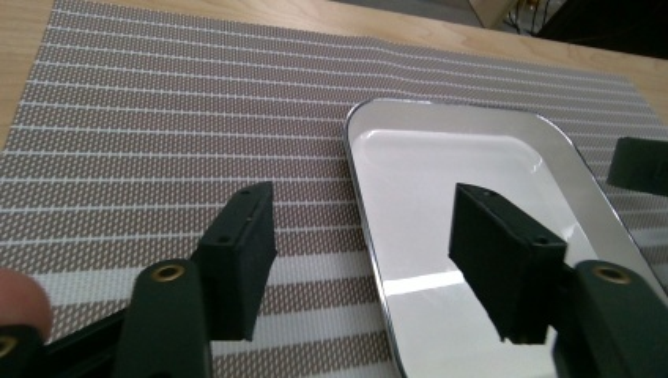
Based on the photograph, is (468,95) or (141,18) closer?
(141,18)

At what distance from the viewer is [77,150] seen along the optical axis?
141 mm

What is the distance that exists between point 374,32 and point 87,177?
19.7cm

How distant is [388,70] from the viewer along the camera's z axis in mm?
225

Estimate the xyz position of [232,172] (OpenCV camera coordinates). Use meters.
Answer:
(-0.046, -0.008, 0.156)

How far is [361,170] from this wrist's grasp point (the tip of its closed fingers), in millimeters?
65

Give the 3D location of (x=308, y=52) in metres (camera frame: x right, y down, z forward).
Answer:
(-0.016, -0.085, 0.212)

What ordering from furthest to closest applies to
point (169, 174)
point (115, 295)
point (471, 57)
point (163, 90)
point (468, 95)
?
point (471, 57), point (468, 95), point (163, 90), point (169, 174), point (115, 295)

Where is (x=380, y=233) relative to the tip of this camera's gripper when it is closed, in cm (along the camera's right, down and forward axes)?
(1.2, 1.4, 4.8)

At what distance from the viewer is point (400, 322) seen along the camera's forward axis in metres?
0.143

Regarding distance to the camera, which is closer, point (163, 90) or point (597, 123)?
point (163, 90)

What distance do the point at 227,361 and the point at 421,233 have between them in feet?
0.332

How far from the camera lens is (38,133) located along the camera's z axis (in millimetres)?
140

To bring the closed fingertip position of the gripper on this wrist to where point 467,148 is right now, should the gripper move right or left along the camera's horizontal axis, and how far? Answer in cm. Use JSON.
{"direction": "right", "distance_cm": 7.0}

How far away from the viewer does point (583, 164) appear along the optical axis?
0.653ft

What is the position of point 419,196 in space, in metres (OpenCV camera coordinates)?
(0.045, 0.004, 0.179)

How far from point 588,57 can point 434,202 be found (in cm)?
26.8

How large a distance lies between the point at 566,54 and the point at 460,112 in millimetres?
195

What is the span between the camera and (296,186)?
0.530ft

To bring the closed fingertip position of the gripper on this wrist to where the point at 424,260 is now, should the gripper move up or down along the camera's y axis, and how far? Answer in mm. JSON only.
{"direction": "down", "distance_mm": 26}

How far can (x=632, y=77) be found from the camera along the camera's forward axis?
0.322 meters

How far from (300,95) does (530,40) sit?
9.40 inches

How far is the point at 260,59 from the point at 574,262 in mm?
209

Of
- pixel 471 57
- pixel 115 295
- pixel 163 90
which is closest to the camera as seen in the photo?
pixel 115 295

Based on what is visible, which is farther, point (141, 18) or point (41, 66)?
point (141, 18)

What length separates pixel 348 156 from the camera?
0.159 metres

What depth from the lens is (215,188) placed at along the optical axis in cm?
14.9
